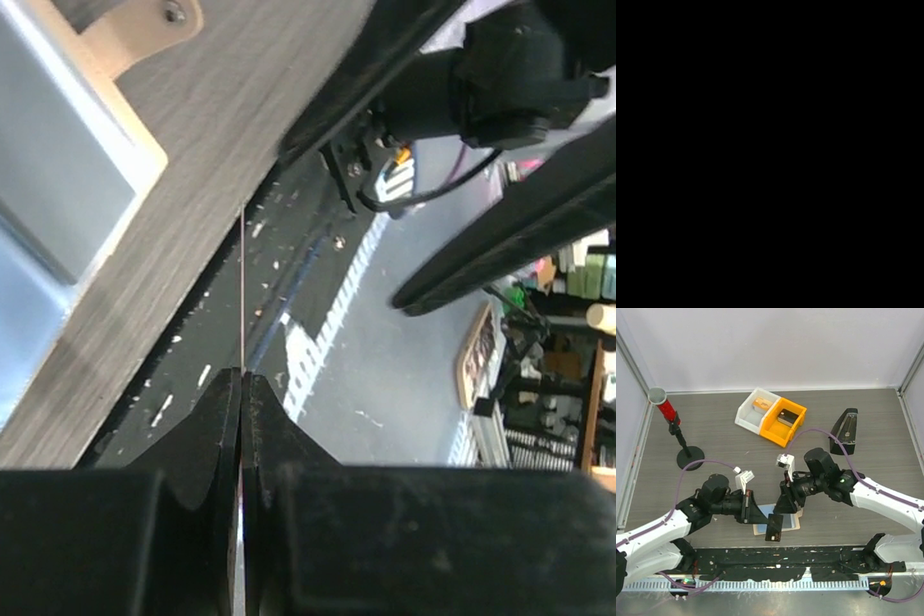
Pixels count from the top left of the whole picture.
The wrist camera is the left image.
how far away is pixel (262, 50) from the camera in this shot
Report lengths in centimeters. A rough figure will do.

approximately 32 cm

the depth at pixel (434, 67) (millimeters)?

approximately 407 mm

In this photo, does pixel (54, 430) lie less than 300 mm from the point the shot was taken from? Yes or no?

yes

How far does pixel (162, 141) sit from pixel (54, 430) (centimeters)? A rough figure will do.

approximately 14 cm

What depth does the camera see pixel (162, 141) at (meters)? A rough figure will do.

approximately 0.25 m

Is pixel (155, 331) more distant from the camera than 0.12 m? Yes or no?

yes

